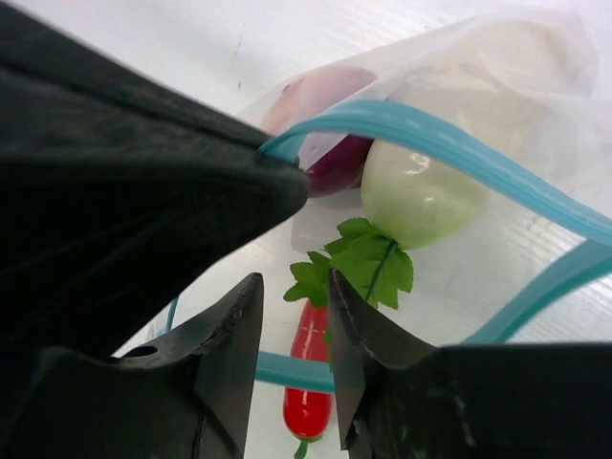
If the photo were read like a map with north at the top, which of the white egg-shaped vegetable at pixel (417, 200) or the red chili at pixel (307, 410) would be further south? the red chili
Cutting a taut straight cable from the camera to each object, which object, the white egg-shaped vegetable at pixel (417, 200) or the red chili at pixel (307, 410), gets the longer cable? the red chili
When swapping the red chili at pixel (307, 410) and the white egg-shaped vegetable at pixel (417, 200), which object travels toward the left of the frame: the white egg-shaped vegetable at pixel (417, 200) or the red chili at pixel (307, 410)? the white egg-shaped vegetable
Scanning the gripper right-to-left across the camera view, does it line up with the white egg-shaped vegetable at pixel (417, 200) after or before crossing where it is now? before
